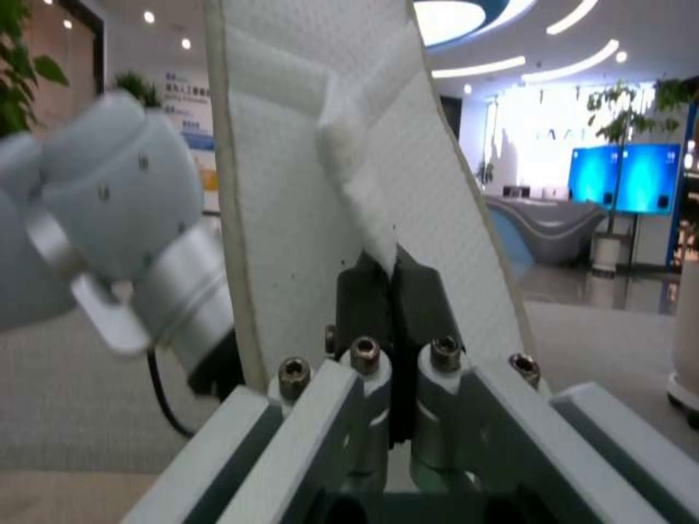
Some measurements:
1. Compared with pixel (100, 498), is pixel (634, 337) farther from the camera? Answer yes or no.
Yes.
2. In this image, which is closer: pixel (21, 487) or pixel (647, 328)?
Pixel (21, 487).
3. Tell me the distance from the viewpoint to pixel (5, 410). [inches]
Around 41.1 inches.
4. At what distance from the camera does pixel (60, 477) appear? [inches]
Around 32.7 inches.
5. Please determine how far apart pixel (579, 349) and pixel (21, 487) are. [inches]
Around 87.4 inches.
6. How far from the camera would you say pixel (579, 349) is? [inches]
Around 71.4 inches.
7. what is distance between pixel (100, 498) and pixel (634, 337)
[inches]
Around 102.9 inches.
